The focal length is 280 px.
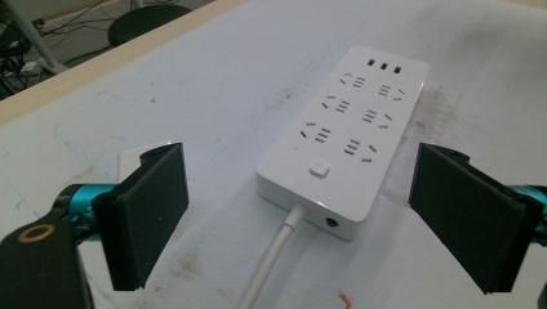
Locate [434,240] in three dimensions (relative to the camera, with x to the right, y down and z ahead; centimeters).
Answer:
(11.5, 6.2, 20.0)

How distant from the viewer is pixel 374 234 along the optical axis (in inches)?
8.00

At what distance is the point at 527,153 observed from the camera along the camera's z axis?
252mm

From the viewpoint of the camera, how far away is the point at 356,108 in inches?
9.83

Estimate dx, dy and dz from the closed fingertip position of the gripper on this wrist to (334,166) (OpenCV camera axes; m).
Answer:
(0.036, 0.002, 0.094)

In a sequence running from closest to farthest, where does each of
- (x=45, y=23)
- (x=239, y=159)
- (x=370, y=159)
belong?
(x=370, y=159) → (x=239, y=159) → (x=45, y=23)

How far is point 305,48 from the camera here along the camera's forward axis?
1.235 ft

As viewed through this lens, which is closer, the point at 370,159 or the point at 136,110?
the point at 370,159

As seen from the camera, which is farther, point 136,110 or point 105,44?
point 105,44

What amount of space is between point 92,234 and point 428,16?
52.4cm

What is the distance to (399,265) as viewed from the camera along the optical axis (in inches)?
7.42

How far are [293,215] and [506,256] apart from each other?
0.136 m

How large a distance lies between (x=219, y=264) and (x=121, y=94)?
23.4 cm

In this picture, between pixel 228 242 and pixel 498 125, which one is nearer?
pixel 228 242

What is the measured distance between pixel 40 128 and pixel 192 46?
0.202 meters

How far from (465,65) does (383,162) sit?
239mm

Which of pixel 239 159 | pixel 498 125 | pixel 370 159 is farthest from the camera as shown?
pixel 498 125

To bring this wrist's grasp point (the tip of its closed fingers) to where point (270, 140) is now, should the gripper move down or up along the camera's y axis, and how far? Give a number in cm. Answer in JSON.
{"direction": "up", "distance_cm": 2.0}

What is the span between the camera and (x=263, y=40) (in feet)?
1.285

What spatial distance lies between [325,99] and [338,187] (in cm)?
9.7

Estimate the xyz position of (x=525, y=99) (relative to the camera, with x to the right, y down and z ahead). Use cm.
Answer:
(27.3, -6.0, 30.1)

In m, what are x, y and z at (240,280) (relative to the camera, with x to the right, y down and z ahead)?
(-0.022, 0.083, 0.184)

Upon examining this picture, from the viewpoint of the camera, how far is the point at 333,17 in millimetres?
436

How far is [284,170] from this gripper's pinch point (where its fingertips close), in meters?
0.091

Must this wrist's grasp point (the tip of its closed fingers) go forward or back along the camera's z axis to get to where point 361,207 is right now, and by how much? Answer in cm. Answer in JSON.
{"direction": "forward", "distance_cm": 7.1}

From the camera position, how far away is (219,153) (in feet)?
0.841

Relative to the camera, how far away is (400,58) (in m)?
0.303
